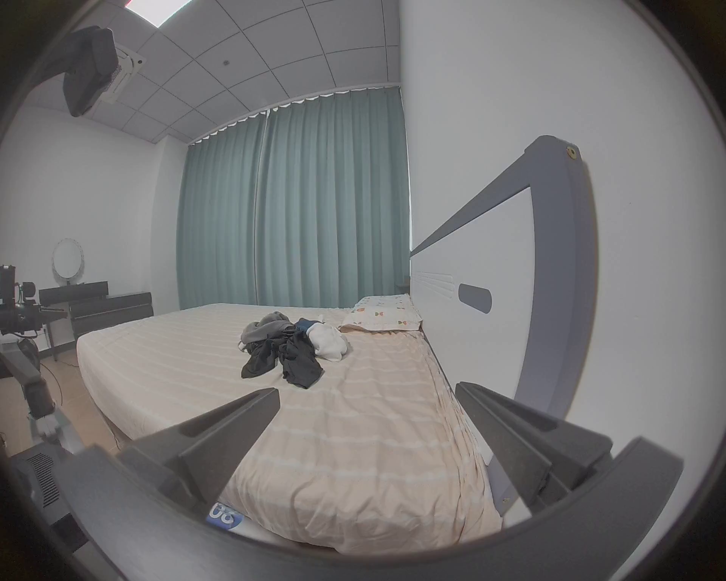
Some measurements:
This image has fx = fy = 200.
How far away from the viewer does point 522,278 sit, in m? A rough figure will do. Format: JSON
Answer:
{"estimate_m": 0.19}
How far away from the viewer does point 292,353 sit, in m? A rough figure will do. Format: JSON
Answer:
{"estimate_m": 0.64}
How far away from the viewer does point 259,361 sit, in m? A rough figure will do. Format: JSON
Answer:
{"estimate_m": 0.62}
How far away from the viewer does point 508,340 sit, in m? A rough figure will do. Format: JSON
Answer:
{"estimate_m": 0.22}
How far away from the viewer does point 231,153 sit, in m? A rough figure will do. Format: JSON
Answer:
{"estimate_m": 1.98}
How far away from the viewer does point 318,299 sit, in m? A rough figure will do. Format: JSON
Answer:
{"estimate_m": 2.02}
